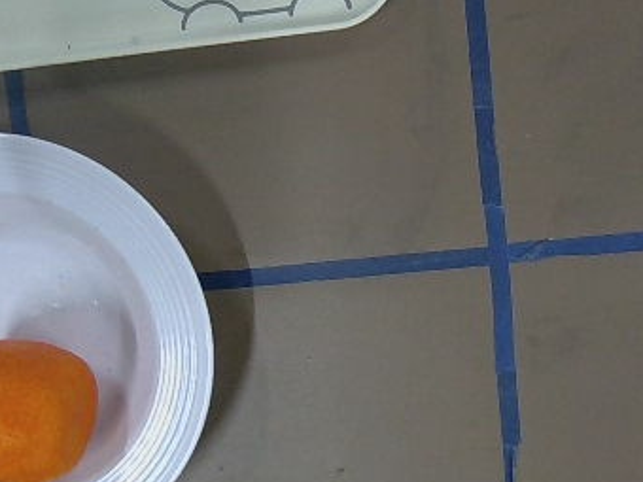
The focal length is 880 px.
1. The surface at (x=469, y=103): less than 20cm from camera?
No
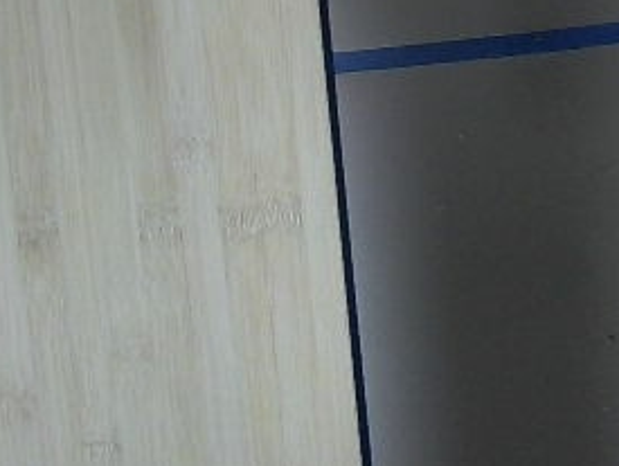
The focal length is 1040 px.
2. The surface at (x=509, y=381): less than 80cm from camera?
Yes
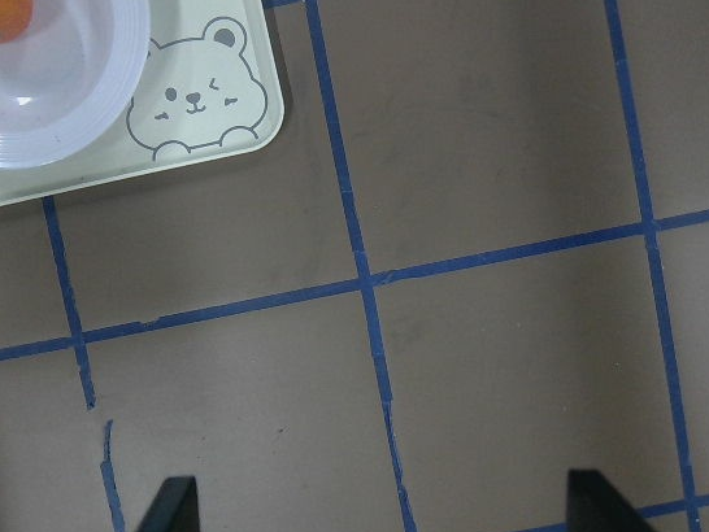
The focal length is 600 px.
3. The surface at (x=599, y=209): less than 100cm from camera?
Yes
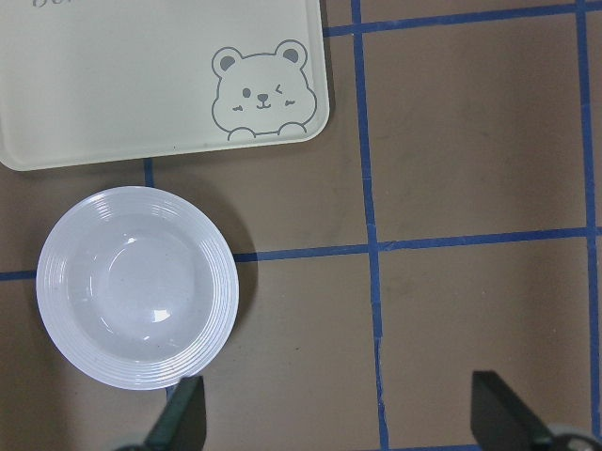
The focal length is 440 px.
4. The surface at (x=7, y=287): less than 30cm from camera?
No
